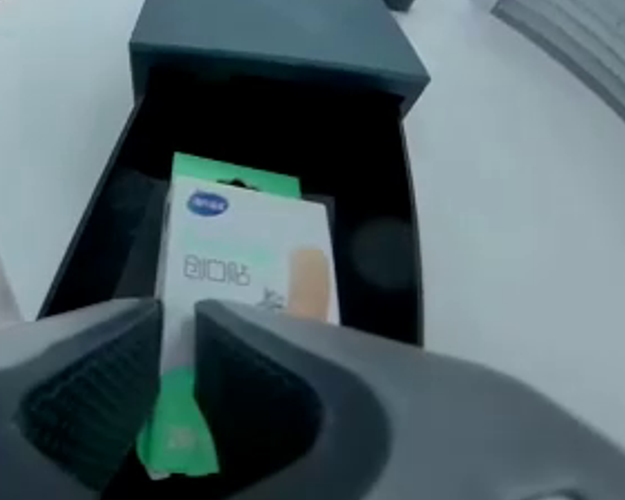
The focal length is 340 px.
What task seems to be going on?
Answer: A gripper seems to be picking up or putting down a small carton in an open dark drawer or box.
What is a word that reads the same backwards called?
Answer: It is called a palindrome.
Tell me how far into the scene the small package at (248,253) sits, measured from the camera. (Unit: millimetres) A rough figure will do.
Answer: 139 mm
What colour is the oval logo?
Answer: The oval logo is blue.
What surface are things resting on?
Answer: A plain, pale surface
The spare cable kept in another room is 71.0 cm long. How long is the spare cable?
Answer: 71.0 cm
Verify: the spot at (137,172) has smaller depth from the camera than the spot at (70,108). (yes/no)
Answer: yes
